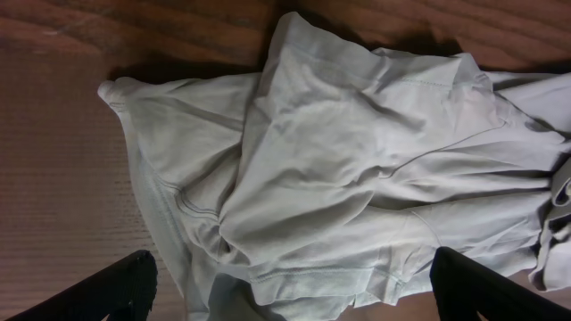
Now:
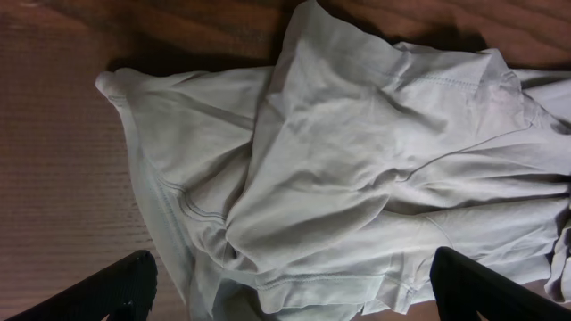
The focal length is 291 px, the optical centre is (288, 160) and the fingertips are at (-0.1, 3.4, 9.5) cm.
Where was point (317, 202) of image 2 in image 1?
[304, 198]
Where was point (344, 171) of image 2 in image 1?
[329, 168]
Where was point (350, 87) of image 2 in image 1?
[331, 90]
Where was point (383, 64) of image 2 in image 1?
[362, 68]
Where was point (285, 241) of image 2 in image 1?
[276, 235]
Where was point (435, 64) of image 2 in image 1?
[411, 68]
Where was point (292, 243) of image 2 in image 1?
[282, 237]
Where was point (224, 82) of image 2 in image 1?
[215, 88]
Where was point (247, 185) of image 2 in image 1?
[238, 183]
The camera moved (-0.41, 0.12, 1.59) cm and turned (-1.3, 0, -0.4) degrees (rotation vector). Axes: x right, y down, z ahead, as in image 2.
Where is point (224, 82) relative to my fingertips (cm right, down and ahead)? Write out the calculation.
Same point in image 1: (215, 88)
Lens distortion: small
Corrected for the turn = (215, 88) rotated by (1.3, 0, 0.4) degrees = (215, 80)
Parallax in x = 215 - 224 = -9 px, too small to triangulate
Estimated depth ≈ 16.2 cm
Right of the camera = (x - centre x) × depth / focal length = (224 - 288) × 16.2 / 291 = -3.6 cm
Down from the camera = (y - centre y) × depth / focal length = (82 - 160) × 16.2 / 291 = -4.3 cm
Offset = (right, down, depth) - fingertips = (-3.6, -4.3, 16.2) - (-0.1, 3.4, 9.5) = (-3.5, -7.7, 6.7) cm
Would closing now pinch that exact spot? no
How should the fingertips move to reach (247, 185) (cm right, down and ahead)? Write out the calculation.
Same point in image 1: (238, 183)
Lens distortion: small
Corrected for the turn = (238, 183) rotated by (1.3, 0, 0.4) degrees = (238, 176)
Parallax in x = 238 - 247 = -9 px, too small to triangulate
Estimated depth ≈ 17.7 cm
Right of the camera = (x - centre x) × depth / focal length = (247 - 288) × 17.7 / 291 = -2.5 cm
Down from the camera = (y - centre y) × depth / focal length = (185 - 160) × 17.7 / 291 = 1.5 cm
Offset = (right, down, depth) - fingertips = (-2.5, 1.5, 17.7) - (-0.1, 3.4, 9.5) = (-2.4, -1.9, 8.2) cm
Would closing now pinch that exact spot? no
